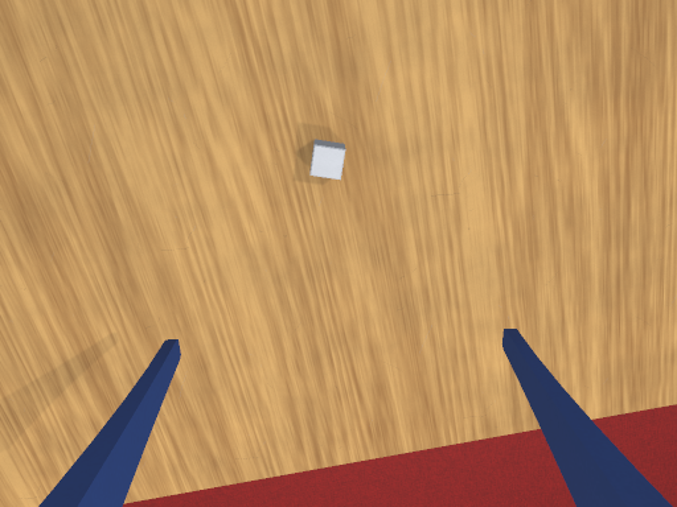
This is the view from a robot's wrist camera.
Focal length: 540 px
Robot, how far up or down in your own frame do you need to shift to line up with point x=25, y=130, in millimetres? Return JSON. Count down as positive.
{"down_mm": -7}
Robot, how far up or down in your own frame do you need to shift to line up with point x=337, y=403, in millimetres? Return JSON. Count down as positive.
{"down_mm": 263}
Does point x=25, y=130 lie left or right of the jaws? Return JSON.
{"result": "left"}
